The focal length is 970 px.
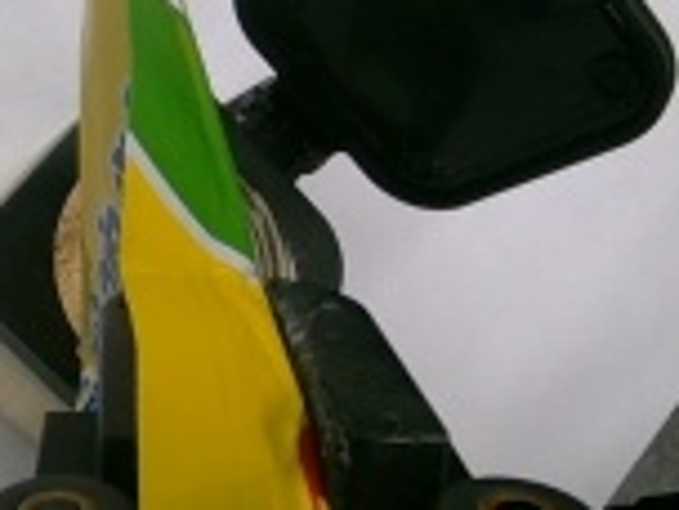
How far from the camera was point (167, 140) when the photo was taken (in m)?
0.110

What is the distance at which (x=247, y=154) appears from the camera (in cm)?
23.1

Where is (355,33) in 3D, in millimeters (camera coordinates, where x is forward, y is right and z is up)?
(212, 2, 46)

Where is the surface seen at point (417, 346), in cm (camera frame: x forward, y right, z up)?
(35.3, 2.6, -3.3)

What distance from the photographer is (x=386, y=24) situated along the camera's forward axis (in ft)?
0.680

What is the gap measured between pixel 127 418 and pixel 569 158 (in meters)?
0.141

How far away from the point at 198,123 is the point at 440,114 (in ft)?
0.362

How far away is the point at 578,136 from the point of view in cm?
20.6

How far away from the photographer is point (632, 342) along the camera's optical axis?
41.2cm

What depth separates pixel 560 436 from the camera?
1.266ft

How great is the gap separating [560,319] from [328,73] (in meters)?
0.201

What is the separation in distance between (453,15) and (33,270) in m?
0.097

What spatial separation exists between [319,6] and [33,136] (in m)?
0.113

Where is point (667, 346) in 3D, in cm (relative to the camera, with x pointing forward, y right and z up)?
(42.3, 12.8, -3.8)

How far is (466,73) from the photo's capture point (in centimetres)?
20.7

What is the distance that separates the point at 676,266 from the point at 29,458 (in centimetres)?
28.1

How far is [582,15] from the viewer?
189 mm

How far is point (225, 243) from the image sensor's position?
0.103 metres
